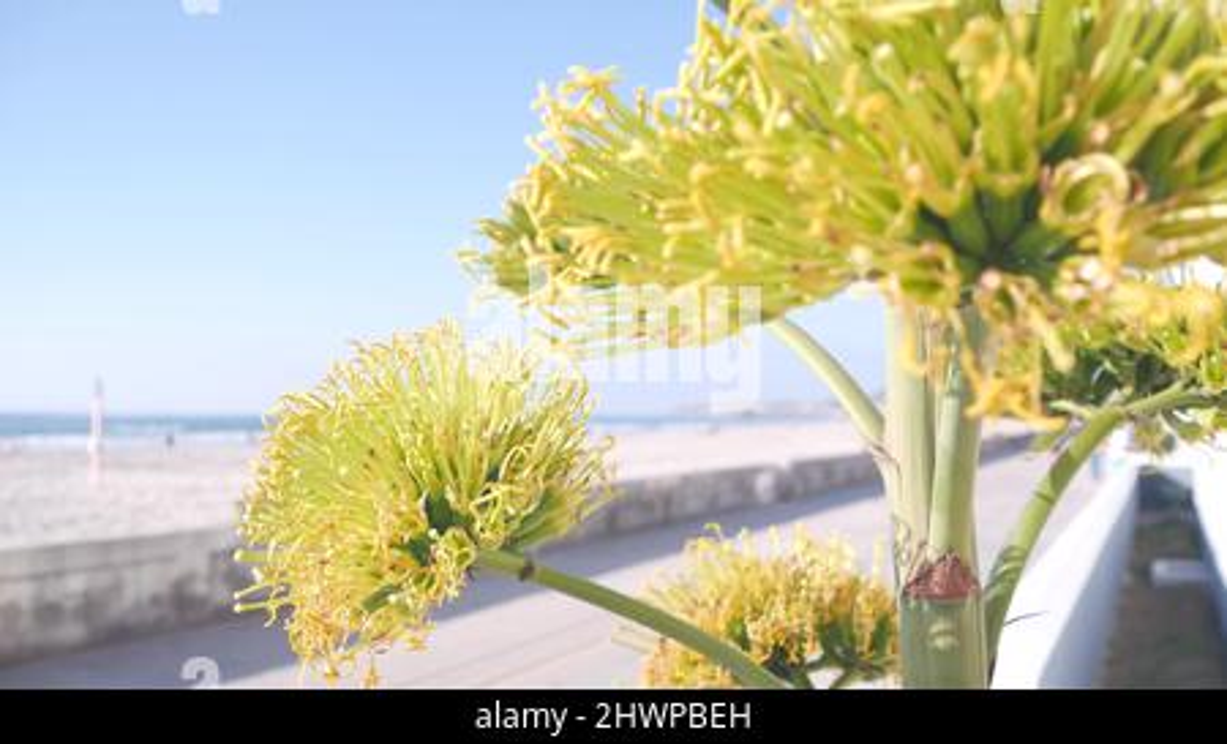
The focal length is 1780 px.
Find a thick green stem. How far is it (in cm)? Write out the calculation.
Location: (939, 521)
Opposite edges: (944, 331), (944, 688)
Apparent span = 688 - 331 = 357 px
Real span ~ 21.9 cm
Depth = focal length * real span / apparent span = 1780 * 21.9 / 357 = 109.2 cm
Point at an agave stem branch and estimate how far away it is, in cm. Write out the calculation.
Location: (633, 614)
Opposite edges: (481, 551), (786, 685)
Apparent span = sqrt((786 - 481)**2 + (685 - 551)**2) = 333 px
Real span ~ 21.3 cm
Depth = focal length * real span / apparent span = 1780 * 21.3 / 333 = 113.9 cm
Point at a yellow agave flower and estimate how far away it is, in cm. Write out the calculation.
Location: (407, 486)
Opposite edges: (241, 609), (565, 374)
Apparent span = sqrt((565 - 241)**2 + (609 - 374)**2) = 400 px
Real span ~ 26.0 cm
Depth = focal length * real span / apparent span = 1780 * 26.0 / 400 = 115.7 cm
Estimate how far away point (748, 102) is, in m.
0.898
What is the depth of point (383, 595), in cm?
115.5
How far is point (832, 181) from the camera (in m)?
0.833
